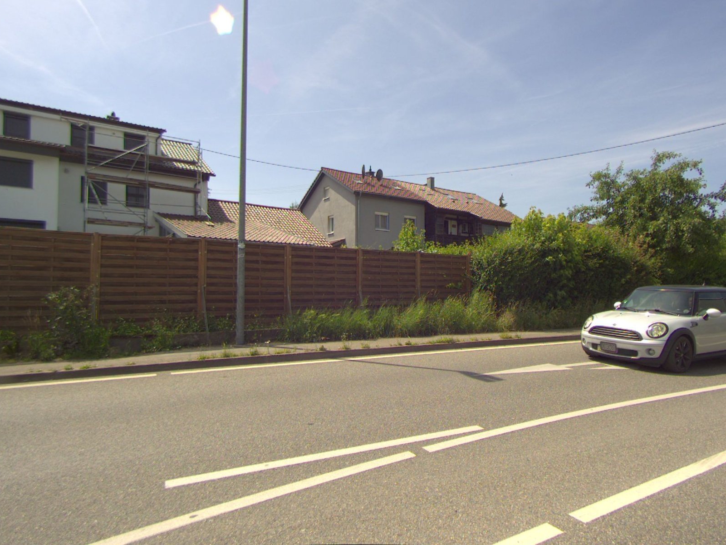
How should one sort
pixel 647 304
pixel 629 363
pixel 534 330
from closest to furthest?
pixel 629 363, pixel 647 304, pixel 534 330

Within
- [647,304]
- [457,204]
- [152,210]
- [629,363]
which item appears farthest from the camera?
[457,204]

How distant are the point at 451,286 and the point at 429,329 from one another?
2.34m

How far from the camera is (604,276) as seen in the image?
581 inches

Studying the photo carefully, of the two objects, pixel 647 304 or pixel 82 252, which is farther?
pixel 647 304

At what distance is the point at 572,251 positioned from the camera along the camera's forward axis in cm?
1364

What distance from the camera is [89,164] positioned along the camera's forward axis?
22018 millimetres

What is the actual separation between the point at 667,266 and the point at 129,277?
17418 mm

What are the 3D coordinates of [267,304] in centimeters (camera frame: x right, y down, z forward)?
(-212, 69, 983)

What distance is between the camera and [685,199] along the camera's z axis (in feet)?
56.3

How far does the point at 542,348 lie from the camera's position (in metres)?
9.21

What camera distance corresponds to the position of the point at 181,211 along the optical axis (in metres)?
24.4

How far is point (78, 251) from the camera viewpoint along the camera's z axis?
7926mm

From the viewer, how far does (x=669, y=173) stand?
16.7 meters

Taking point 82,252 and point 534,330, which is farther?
point 534,330

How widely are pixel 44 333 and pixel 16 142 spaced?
15.1 metres

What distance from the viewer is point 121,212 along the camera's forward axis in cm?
2274

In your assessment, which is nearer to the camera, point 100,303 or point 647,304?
point 100,303

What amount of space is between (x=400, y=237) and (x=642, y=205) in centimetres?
965

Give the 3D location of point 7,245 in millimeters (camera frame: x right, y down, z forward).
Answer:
(-5933, -440, 7411)

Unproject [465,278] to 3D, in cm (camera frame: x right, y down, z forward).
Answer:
(298, 16, 1304)

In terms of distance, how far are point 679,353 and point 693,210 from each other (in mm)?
12860

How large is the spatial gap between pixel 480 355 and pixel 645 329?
9.46 feet
